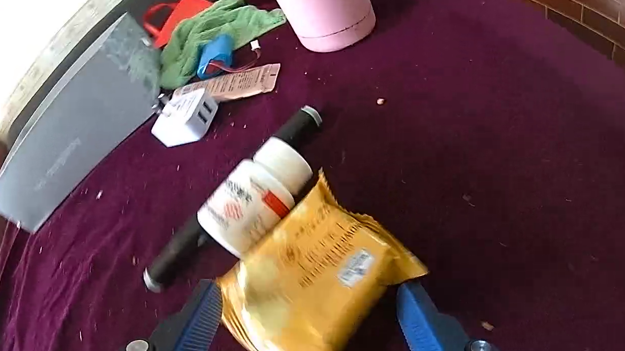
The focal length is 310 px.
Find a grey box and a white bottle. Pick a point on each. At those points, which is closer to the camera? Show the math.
Grey box: pixel (106, 96), depth: about 25.5 cm
White bottle: pixel (255, 197), depth: about 14.3 cm
Comparison: 14.3 < 25.5
Closer: white bottle
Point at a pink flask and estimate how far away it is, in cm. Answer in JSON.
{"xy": [326, 7], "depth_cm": 19.1}
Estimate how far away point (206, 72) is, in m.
0.263
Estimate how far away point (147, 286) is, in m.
0.184
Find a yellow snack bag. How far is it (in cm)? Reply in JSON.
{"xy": [298, 295], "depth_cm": 11.0}
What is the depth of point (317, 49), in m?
0.226
